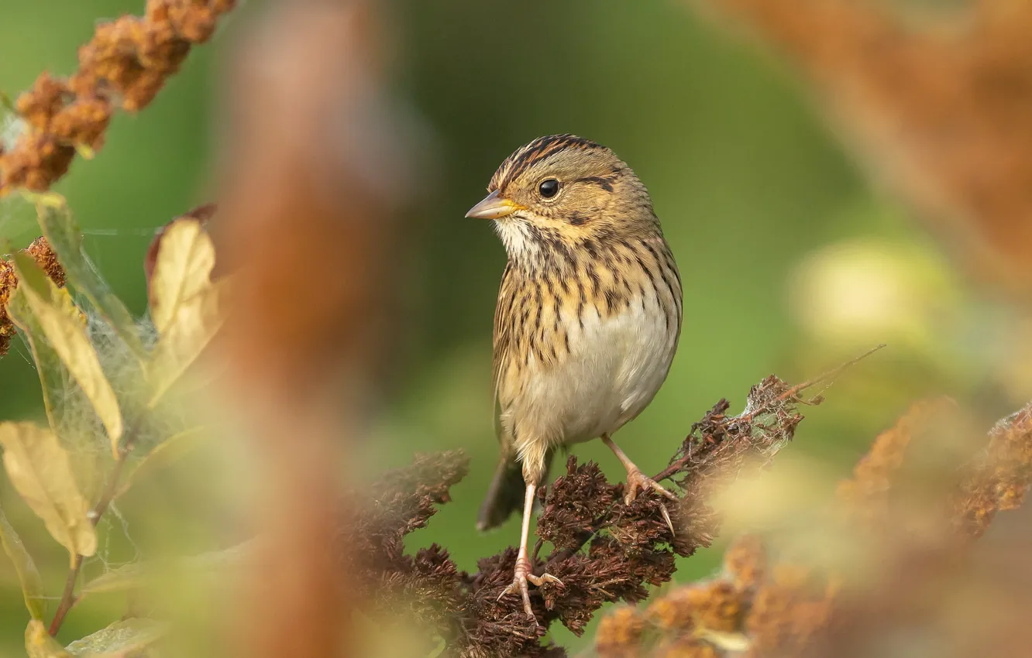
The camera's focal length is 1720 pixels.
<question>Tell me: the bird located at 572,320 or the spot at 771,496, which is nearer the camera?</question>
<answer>spot at 771,496</answer>
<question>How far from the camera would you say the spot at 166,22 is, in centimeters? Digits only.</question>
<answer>16.4</answer>
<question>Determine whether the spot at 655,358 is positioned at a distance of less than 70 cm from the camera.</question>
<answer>yes</answer>
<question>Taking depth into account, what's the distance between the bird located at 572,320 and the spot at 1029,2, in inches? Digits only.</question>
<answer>6.6</answer>
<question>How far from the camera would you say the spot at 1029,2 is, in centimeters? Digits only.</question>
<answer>17.7</answer>
